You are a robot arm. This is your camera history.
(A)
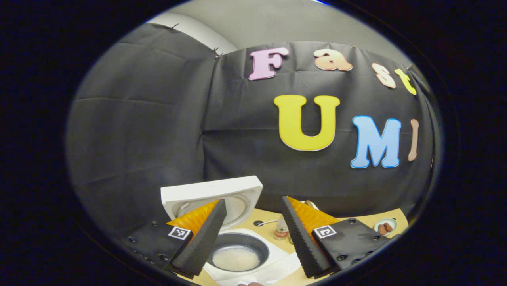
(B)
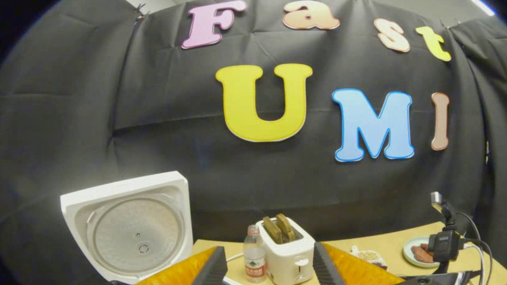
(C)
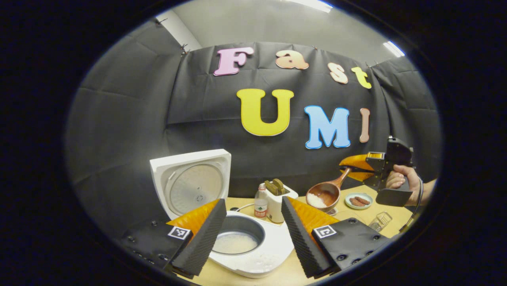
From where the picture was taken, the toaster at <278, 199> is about 51 cm away.
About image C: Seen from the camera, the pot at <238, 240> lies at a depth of 35 cm.
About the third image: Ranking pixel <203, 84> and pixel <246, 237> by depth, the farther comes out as pixel <203, 84>.
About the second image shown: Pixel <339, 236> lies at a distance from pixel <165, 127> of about 89 cm.
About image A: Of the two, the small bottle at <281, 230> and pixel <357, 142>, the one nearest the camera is the small bottle at <281, 230>.
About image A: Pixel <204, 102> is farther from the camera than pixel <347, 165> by 27 cm.
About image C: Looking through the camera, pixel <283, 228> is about 31 cm away.
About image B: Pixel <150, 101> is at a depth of 73 cm.
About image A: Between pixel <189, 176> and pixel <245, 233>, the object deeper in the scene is pixel <189, 176>.
